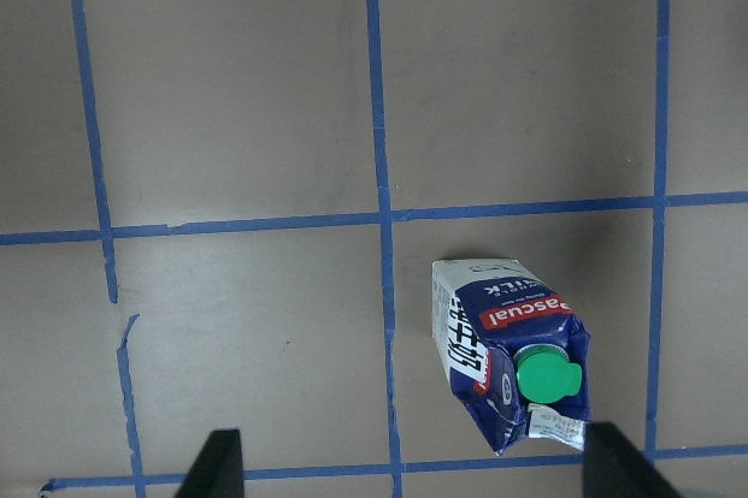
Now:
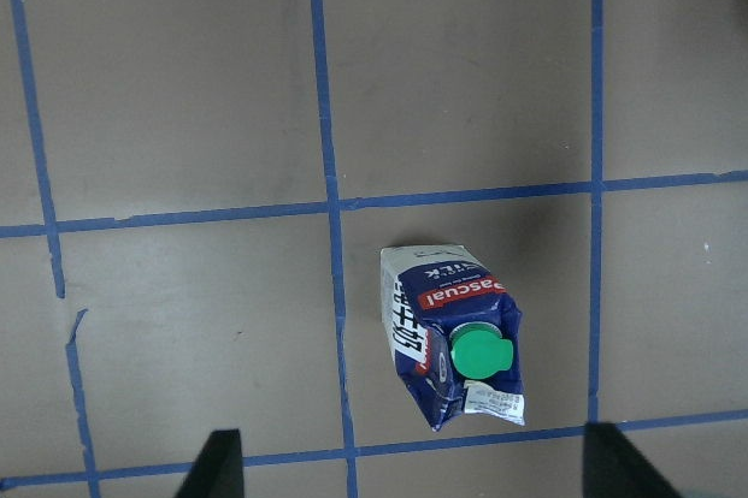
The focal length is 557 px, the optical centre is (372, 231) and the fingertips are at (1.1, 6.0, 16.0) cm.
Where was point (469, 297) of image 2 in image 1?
[534, 317]
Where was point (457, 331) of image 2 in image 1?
[522, 352]
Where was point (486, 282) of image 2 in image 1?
[551, 301]
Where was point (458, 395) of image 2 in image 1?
[522, 418]
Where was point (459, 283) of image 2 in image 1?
[523, 302]
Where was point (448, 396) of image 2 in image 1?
[514, 420]
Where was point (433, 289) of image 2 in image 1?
[495, 307]
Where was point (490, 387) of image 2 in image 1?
[556, 412]
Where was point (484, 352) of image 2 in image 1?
[551, 376]
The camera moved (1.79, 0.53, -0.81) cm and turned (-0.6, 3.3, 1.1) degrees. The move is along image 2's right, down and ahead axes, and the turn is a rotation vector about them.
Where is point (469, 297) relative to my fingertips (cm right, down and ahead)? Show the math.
Same point in image 1: (534, 317)
Lens distortion: small
Corrected for the turn = (534, 317) rotated by (0.6, -3.3, -1.1) degrees = (501, 307)
Disparity in x = 501 - 469 = 32 px
Pixels from centre = 501 - 372 = 129 px
Depth = (focal length · move right - pixels from centre · move ahead) / disparity = (557 · 1.79 - 129 · (-0.81)) / 32 = (997.03 - (-104.49)) / 32 = 1101.52 / 32 = 34.4 cm
Right of the camera = (x - centre x) · depth / focal length = (469 - 372) · 34.4 / 557 = 6.0 cm
Down from the camera = (y - centre y) · depth / focal length = (297 - 231) · 34.4 / 557 = 4.1 cm
Offset = (right, down, depth) - fingertips = (6.0, 4.1, 34.4) - (1.1, 6.0, 16.0) = (4.9, -1.9, 18.4) cm
If I closed now, would that point be between the fingertips? no
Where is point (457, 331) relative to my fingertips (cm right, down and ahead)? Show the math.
Same point in image 1: (522, 352)
Lens distortion: small
Corrected for the turn = (522, 352) rotated by (0.6, -3.3, -1.1) degrees = (490, 342)
Disparity in x = 490 - 457 = 33 px
Pixels from centre = 490 - 372 = 118 px
Depth = (focal length · move right - pixels from centre · move ahead) / disparity = (557 · 1.79 - 118 · (-0.81)) / 33 = (997.03 - (-95.58)) / 33 = 1092.61 / 33 = 33.1 cm
Right of the camera = (x - centre x) · depth / focal length = (457 - 372) · 33.1 / 557 = 5.1 cm
Down from the camera = (y - centre y) · depth / focal length = (331 - 231) · 33.1 / 557 = 5.9 cm
Offset = (right, down, depth) - fingertips = (5.1, 5.9, 33.1) - (1.1, 6.0, 16.0) = (4.0, -0.1, 17.1) cm
If I closed now, would that point be between the fingertips? no
